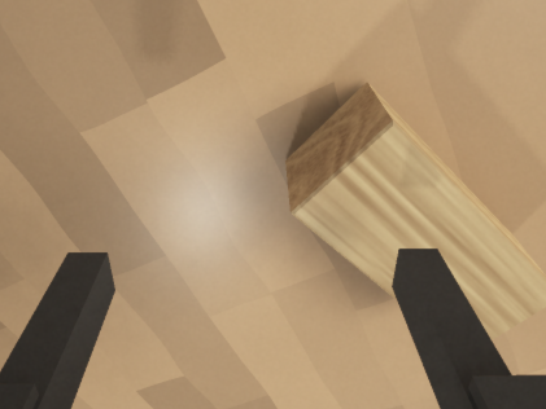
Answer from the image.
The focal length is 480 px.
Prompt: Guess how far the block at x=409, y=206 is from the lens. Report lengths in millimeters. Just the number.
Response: 173

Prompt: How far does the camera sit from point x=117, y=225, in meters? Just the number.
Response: 0.231

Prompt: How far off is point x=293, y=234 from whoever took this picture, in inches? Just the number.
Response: 9.3

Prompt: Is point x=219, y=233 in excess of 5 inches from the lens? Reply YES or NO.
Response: YES

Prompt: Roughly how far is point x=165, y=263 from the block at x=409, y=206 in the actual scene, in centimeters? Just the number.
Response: 12.8

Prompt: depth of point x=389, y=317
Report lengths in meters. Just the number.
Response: 0.263

